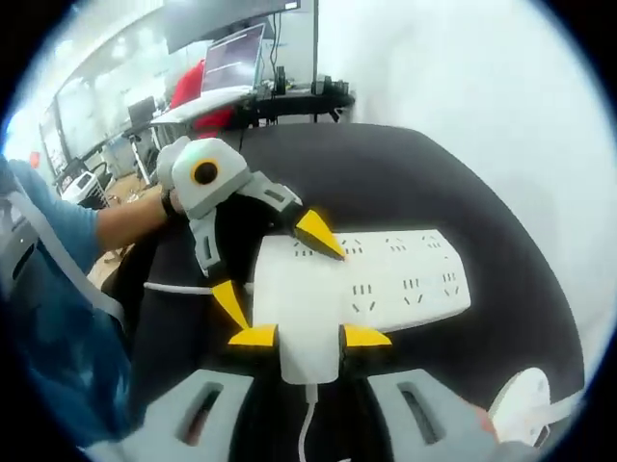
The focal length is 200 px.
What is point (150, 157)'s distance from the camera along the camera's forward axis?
6.580 ft

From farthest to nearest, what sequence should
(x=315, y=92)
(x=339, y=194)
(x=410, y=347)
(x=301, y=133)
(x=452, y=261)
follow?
1. (x=315, y=92)
2. (x=301, y=133)
3. (x=339, y=194)
4. (x=452, y=261)
5. (x=410, y=347)

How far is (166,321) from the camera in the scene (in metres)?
0.15

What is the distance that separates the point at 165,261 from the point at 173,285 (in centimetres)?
4.3

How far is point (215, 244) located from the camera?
174 millimetres

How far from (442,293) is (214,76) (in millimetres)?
869

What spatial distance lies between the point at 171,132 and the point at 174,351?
10.312ft

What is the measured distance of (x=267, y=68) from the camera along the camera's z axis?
1.73 metres

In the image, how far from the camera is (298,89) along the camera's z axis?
1216 millimetres

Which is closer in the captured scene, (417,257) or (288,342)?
(288,342)

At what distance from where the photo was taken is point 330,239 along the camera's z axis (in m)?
0.17

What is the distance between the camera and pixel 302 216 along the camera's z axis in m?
0.17

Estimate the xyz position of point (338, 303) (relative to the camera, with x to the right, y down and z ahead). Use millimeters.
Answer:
(21, 53, 143)

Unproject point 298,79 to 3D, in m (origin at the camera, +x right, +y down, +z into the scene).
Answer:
(-0.145, -1.834, 1.926)

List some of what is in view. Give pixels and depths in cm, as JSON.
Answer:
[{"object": "white lamp plug", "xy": [308, 342], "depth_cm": 11.9}, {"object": "white power strip", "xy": [405, 274], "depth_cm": 16.1}, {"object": "black table", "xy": [386, 173], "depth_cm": 34.8}]

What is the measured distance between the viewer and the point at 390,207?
10.94 inches

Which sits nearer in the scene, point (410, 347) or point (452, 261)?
point (410, 347)

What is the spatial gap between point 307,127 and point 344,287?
0.52 metres
